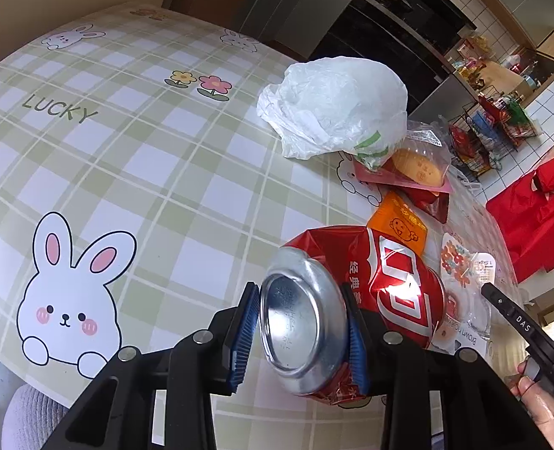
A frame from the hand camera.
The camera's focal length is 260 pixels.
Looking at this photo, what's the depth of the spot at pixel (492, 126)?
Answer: About 1.051m.
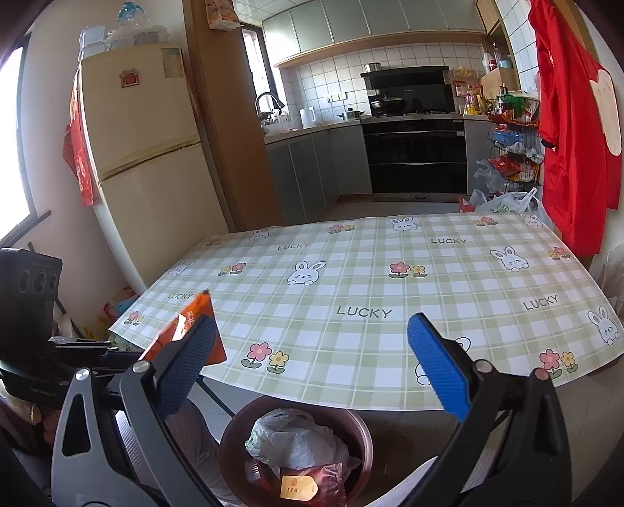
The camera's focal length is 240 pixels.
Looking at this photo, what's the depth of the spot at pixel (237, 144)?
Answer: About 0.994m.
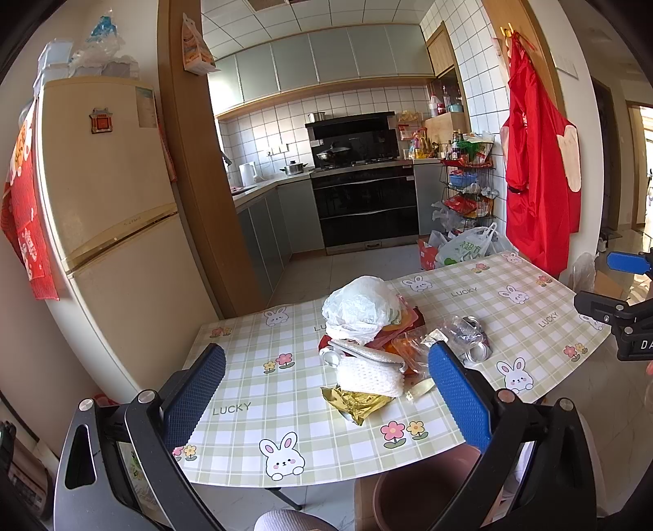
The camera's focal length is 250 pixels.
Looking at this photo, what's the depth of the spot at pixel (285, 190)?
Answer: About 2.155m.
